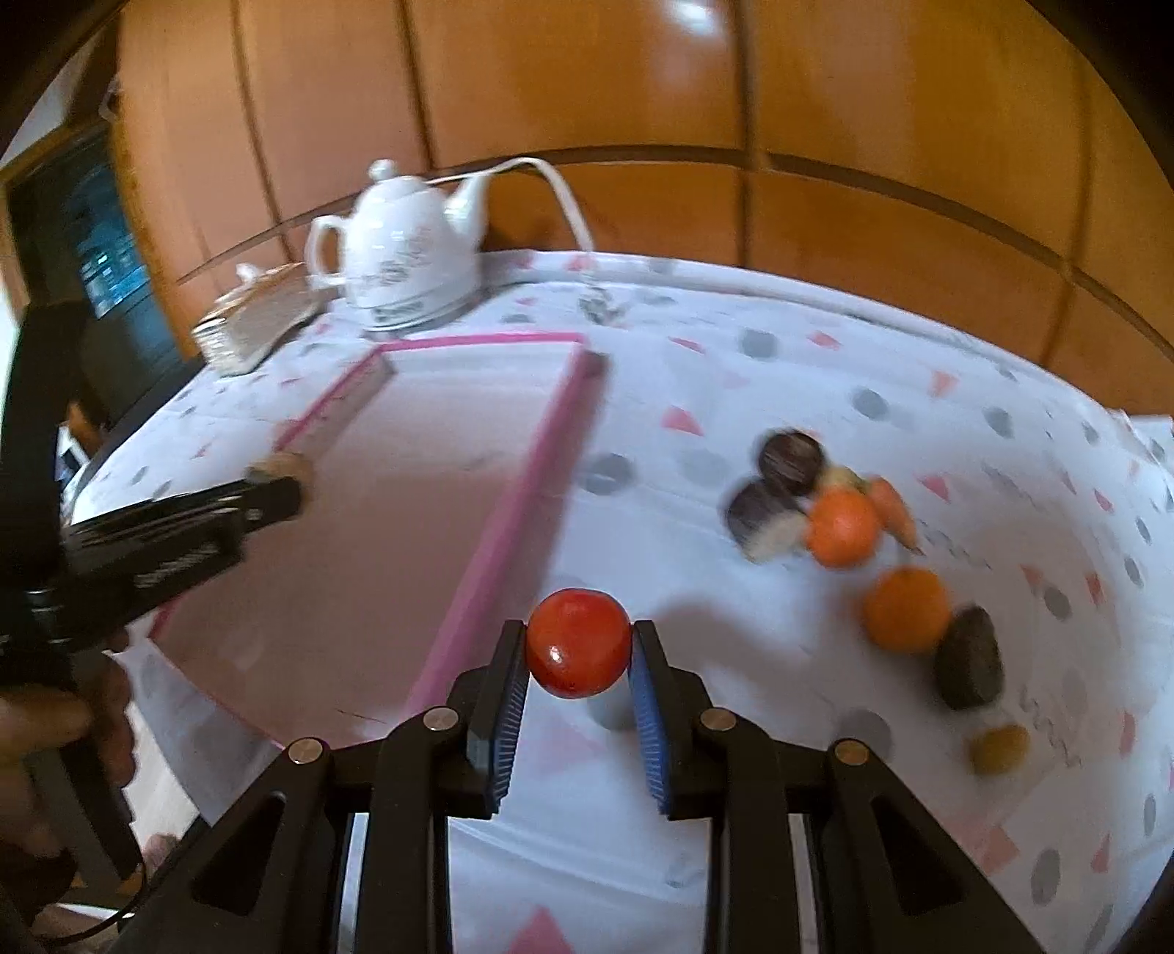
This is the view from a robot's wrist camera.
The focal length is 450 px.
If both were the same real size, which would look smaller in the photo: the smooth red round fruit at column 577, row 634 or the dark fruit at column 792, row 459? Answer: the dark fruit
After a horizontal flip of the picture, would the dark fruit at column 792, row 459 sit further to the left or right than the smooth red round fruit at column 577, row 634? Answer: left
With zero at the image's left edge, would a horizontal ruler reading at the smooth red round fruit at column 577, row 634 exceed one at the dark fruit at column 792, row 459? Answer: no
